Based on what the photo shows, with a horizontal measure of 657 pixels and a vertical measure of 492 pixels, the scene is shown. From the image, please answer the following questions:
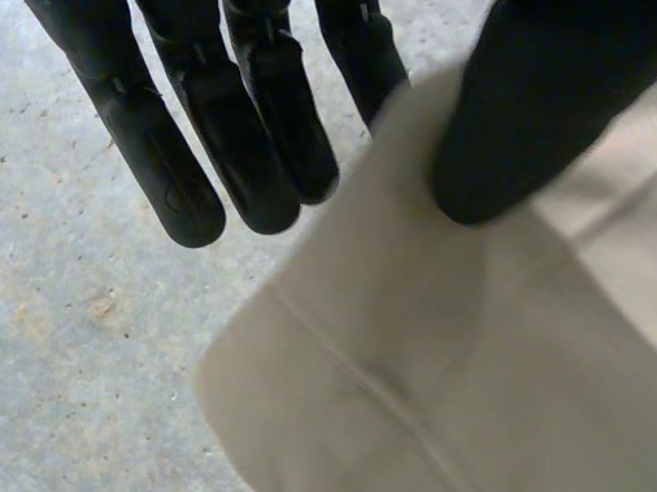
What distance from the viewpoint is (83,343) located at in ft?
1.474

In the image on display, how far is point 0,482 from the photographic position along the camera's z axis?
414mm

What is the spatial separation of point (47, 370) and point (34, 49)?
31.9cm

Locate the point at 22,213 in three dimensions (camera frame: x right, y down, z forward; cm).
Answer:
(-28.2, -3.0, 47.0)

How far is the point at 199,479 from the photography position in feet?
1.427

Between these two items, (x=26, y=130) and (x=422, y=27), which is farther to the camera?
(x=422, y=27)

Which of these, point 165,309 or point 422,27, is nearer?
point 165,309

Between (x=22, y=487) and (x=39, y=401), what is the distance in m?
0.067

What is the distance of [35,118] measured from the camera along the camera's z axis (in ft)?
1.620

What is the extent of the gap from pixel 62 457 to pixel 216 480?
128 mm

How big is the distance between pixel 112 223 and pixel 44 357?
0.428ft

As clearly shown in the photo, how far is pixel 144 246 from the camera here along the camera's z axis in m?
0.477

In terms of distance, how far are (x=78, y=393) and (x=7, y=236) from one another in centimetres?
15.8

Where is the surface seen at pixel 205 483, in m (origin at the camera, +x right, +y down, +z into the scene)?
(-0.104, 0.203, 0.435)

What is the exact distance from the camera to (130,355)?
0.452 meters

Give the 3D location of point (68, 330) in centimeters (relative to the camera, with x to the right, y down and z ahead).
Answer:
(-22.9, 7.4, 45.0)

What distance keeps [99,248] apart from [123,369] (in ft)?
0.371

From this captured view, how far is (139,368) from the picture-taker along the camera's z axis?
0.450 metres

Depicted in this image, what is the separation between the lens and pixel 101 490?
423 millimetres

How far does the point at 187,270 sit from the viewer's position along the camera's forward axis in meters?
0.478
